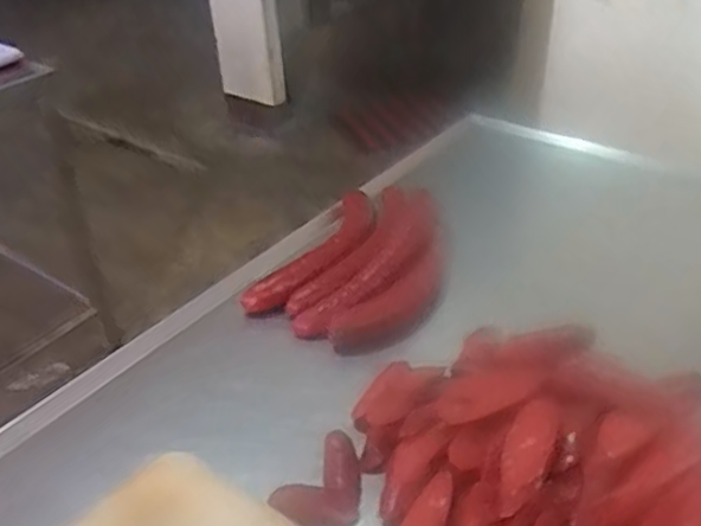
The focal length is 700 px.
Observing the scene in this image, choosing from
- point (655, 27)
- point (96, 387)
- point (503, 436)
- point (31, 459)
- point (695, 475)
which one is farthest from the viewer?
point (655, 27)

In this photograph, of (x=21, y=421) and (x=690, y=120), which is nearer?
(x=21, y=421)

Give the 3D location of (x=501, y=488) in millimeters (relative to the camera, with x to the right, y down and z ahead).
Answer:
(105, 157, 486)

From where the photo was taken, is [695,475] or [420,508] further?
[420,508]

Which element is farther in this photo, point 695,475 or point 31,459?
point 31,459

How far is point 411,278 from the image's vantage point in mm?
781

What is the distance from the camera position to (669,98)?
216.0 centimetres

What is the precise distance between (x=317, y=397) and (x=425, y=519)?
204 mm

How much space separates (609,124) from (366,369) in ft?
6.033

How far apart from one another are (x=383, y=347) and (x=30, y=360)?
1396 mm

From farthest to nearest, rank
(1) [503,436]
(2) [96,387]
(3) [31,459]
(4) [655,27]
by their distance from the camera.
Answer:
1. (4) [655,27]
2. (2) [96,387]
3. (3) [31,459]
4. (1) [503,436]

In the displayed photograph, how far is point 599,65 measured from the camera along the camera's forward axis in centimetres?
220.0

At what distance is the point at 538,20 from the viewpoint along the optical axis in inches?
89.51

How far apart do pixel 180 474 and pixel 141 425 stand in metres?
0.125

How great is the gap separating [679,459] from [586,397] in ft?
0.285

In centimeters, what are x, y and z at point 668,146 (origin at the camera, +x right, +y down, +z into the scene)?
(99.4, -36.4, 217.9)

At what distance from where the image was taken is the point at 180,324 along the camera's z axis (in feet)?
2.496

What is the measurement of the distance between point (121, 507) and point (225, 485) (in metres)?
0.080

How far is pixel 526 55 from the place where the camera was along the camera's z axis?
2.356m

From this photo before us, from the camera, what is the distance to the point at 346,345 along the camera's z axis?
730 millimetres

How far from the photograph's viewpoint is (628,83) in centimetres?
219.2

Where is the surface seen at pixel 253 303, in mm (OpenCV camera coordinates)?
(-107, 45, 770)

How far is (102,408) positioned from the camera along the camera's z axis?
672 millimetres
